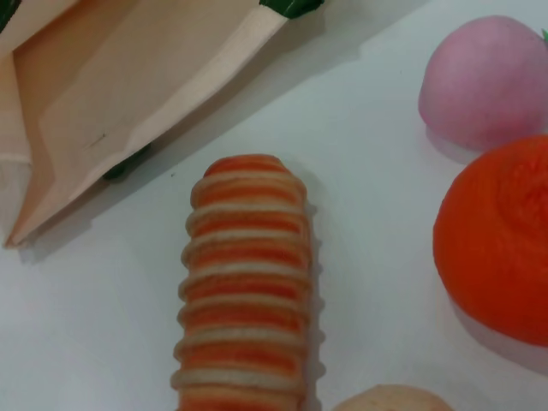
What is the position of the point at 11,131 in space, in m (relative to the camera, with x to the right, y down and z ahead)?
(-0.169, -0.048, 0.330)

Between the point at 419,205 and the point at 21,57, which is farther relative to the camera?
the point at 21,57

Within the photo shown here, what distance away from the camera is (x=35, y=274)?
1.064ft

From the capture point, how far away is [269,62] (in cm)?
35.0

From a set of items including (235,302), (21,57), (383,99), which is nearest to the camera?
(235,302)

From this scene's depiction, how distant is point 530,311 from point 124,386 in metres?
0.201

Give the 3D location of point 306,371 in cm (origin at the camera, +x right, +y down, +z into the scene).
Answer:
(1.2, 7.8, 24.6)

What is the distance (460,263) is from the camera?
19.1 centimetres

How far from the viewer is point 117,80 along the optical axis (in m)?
0.376

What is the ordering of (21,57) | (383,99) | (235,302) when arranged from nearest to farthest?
(235,302), (383,99), (21,57)

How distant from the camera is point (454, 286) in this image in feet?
0.646

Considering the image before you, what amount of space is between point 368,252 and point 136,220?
146mm

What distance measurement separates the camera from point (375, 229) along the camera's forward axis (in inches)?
10.56

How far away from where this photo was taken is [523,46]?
22.8 centimetres

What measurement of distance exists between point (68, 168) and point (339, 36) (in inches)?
7.86

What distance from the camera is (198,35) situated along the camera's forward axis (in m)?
0.366

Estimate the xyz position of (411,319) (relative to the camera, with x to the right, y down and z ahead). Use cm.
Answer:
(6.1, 5.3, 24.3)

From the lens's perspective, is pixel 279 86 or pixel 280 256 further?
pixel 279 86

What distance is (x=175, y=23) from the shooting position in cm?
38.1

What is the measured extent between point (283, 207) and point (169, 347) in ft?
0.325

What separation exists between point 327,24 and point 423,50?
0.235ft

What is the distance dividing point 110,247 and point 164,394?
99mm

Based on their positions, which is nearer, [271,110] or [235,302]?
[235,302]
